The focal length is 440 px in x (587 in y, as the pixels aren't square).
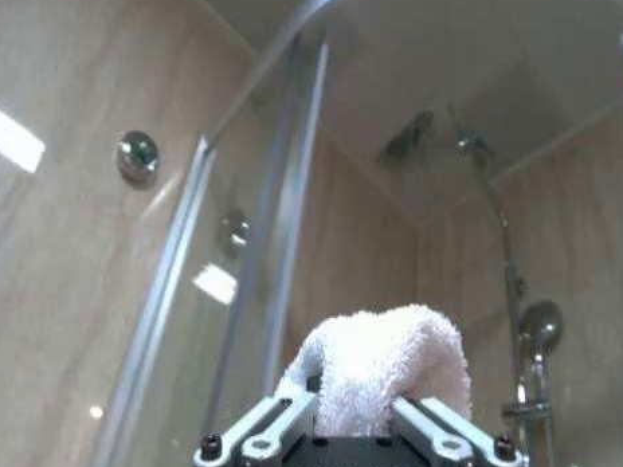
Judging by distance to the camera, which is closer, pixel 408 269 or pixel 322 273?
pixel 322 273

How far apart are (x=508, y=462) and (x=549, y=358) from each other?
3.427 ft

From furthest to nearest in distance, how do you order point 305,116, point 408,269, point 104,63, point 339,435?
point 408,269, point 104,63, point 305,116, point 339,435

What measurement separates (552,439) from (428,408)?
3.225 feet

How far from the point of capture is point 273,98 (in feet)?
2.947

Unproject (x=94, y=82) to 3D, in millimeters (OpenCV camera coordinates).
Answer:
(-480, -252, 985)

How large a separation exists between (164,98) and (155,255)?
1.041ft

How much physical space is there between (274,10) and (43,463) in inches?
38.21

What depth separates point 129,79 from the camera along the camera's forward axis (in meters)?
1.044

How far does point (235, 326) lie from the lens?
1.888ft

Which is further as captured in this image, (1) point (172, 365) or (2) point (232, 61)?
(2) point (232, 61)

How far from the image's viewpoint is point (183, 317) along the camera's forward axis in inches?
35.49

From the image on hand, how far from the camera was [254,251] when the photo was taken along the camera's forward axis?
24.69 inches

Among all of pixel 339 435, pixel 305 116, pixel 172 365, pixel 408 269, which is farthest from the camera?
pixel 408 269

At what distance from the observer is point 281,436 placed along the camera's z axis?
150 mm

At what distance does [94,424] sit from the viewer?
2.577ft

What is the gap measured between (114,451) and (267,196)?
0.439 m

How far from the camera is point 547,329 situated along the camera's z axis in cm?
104.4

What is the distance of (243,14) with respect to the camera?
4.120 ft

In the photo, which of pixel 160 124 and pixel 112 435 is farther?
pixel 160 124

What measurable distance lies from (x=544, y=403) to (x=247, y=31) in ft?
3.506

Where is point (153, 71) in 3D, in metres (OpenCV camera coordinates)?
(-0.388, -0.300, 1.093)

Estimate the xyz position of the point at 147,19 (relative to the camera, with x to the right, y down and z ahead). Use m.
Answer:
(-0.417, -0.408, 1.127)
